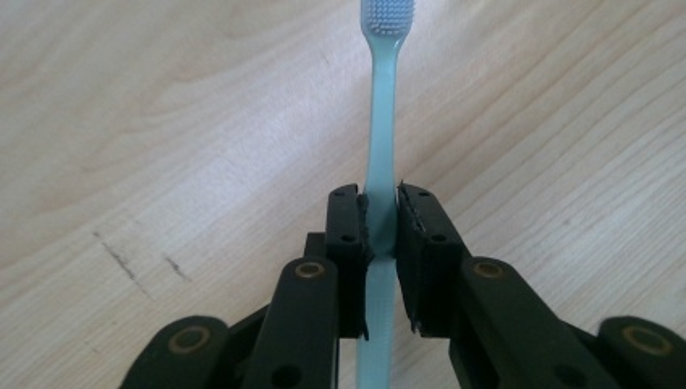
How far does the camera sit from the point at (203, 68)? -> roughly 162 millimetres
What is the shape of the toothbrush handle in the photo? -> The handle is long and slender.
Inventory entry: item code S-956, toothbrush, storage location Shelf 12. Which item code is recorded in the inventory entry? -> The recorded item code is S-956.
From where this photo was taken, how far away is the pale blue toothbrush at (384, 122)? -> roughly 96 millimetres
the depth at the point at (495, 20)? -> roughly 157 millimetres
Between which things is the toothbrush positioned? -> Between the two black gripper jaws
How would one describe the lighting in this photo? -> Soft and fairly bright
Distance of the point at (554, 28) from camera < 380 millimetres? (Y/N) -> Y
